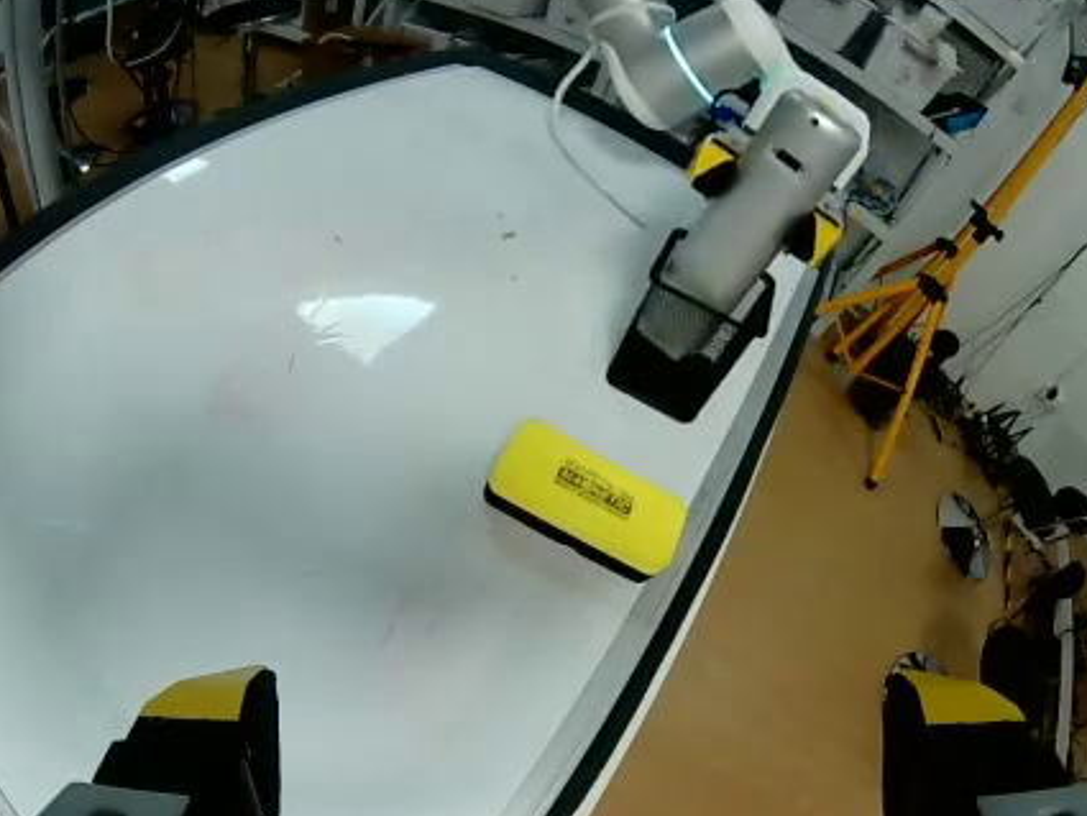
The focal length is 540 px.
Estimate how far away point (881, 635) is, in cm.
132.5
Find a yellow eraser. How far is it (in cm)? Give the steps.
Location: (553, 484)
Edge pixels: (499, 454), (675, 549)
Apparent span = sqrt((675 - 499)**2 + (549 - 454)**2) = 200 px
Actual span ~ 11.0 cm
Distance = focal length * actual span / apparent span = 540 * 11.0 / 200 = 29.7 cm
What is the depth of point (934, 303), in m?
1.415
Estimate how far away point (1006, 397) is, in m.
2.069
